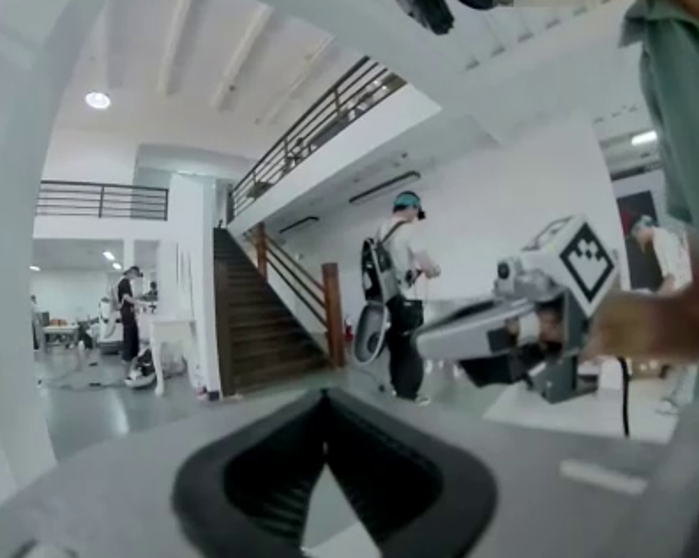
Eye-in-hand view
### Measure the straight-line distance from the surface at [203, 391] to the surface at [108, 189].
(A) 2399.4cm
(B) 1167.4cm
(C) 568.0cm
(C)

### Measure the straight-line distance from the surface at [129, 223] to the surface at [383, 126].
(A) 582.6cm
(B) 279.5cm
(A)

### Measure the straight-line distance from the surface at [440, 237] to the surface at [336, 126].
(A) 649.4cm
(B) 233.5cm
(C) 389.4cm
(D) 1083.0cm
(B)

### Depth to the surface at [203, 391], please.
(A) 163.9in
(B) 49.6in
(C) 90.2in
(C)

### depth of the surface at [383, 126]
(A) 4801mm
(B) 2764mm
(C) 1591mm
(B)

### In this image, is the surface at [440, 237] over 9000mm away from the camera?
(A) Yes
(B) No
(B)

